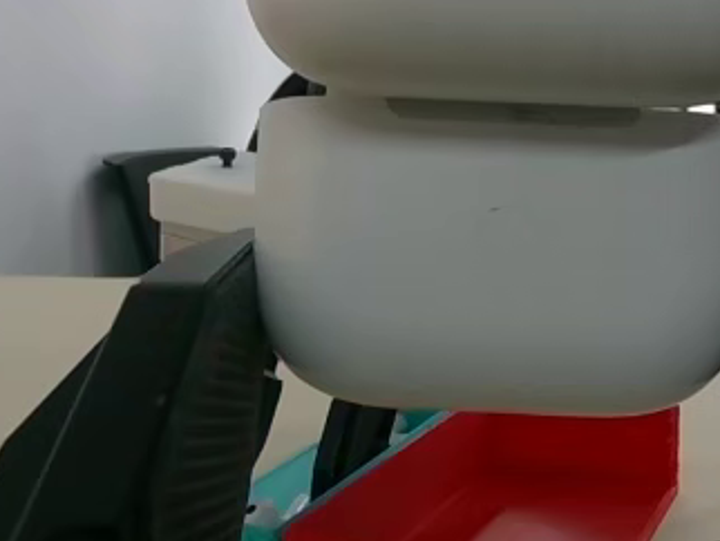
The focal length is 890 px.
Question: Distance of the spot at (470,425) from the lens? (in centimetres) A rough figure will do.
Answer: 36 centimetres

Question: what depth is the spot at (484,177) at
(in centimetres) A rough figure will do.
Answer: 8 centimetres

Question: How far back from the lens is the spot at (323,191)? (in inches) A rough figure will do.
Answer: 3 inches

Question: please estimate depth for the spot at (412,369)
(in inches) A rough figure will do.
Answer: 3 inches

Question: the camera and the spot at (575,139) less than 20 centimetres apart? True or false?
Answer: true

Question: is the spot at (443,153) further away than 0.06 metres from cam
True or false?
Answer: true

